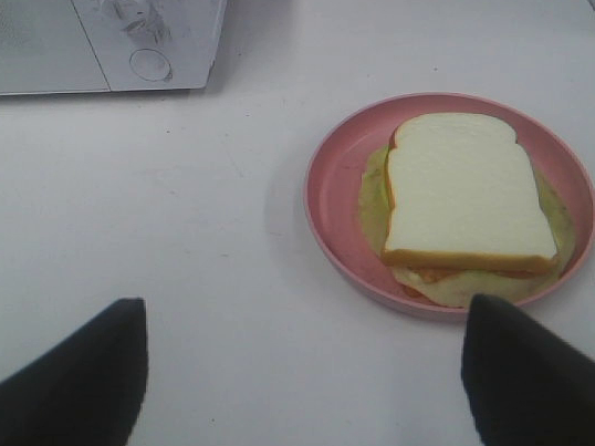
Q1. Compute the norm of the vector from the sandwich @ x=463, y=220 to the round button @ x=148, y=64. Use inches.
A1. They're about 12.4 in apart.

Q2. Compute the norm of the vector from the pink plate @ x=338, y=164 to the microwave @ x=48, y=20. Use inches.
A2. They're about 10.9 in apart.

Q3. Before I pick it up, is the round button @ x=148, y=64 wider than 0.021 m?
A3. yes

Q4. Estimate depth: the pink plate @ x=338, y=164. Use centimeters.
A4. That's 46.1 cm.

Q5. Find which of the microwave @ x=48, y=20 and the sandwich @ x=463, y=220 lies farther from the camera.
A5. The microwave.

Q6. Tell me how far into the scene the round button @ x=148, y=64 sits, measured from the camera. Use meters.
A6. Estimated at 0.505 m.

